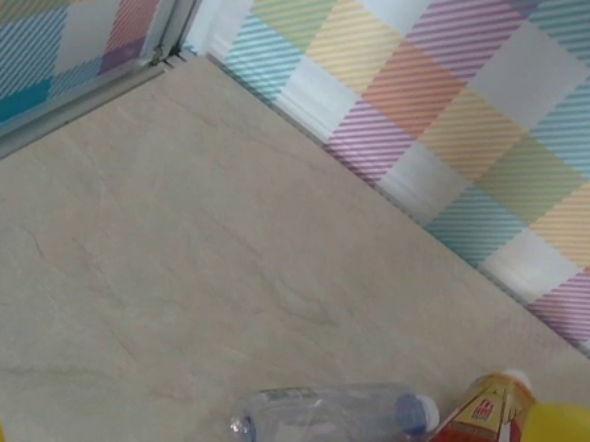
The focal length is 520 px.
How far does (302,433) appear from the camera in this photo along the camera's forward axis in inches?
14.00

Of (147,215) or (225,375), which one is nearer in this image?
(225,375)

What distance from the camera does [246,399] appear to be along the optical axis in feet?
1.18

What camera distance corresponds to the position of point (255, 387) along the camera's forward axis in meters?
0.41

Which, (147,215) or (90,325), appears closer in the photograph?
(90,325)

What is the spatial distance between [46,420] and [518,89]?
21.77 inches

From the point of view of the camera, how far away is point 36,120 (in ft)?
1.70

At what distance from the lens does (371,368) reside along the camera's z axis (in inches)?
19.32

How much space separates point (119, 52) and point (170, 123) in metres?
0.15

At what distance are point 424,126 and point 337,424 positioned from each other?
395 mm

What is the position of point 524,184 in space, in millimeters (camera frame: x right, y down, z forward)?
(271, -43, 634)

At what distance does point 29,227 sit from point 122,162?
12.0cm

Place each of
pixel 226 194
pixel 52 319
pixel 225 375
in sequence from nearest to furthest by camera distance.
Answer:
1. pixel 52 319
2. pixel 225 375
3. pixel 226 194

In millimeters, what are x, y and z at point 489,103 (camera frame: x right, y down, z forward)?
(217, -132, 601)

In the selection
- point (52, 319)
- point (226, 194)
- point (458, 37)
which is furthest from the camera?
point (458, 37)

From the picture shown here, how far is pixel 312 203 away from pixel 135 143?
0.683 ft

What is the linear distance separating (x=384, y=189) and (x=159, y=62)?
340 mm

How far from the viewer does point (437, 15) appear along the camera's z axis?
57.5 cm

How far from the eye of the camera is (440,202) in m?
0.69

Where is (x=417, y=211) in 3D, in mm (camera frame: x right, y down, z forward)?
(162, -12, 702)

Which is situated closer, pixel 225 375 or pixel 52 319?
pixel 52 319

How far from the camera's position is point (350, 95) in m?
0.66

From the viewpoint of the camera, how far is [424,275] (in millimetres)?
625
